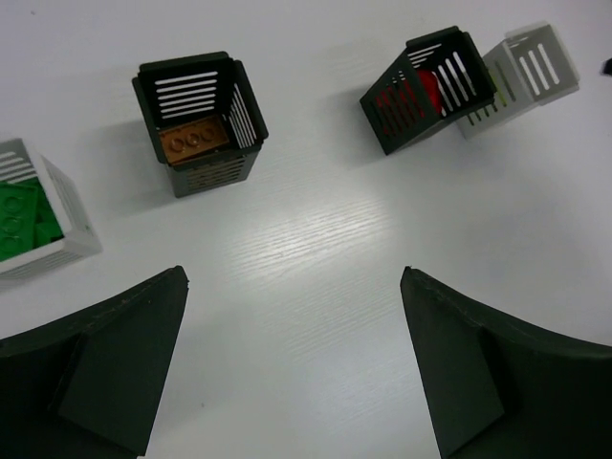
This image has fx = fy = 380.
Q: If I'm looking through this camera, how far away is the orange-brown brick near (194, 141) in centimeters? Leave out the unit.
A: 37.3
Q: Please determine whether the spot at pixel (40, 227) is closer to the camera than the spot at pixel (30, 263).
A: no
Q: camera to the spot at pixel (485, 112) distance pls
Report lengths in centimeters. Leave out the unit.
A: 44.3
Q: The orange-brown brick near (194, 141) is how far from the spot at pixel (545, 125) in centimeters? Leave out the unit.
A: 48.4
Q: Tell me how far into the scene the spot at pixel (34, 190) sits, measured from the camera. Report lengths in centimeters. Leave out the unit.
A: 30.8
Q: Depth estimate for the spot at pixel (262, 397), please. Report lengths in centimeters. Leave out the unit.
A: 36.6
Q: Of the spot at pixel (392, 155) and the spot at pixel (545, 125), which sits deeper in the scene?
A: spot at pixel (545, 125)
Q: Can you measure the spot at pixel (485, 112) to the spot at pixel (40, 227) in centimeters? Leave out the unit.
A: 47.3
